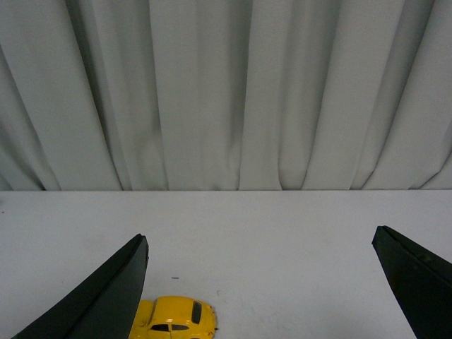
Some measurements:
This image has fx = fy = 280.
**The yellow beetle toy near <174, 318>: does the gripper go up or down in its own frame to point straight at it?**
Down.

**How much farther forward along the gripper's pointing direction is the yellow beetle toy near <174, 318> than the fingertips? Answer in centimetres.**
Approximately 10.2 centimetres.

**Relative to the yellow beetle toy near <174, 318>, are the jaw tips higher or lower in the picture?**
Higher.

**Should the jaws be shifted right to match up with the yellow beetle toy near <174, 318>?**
no

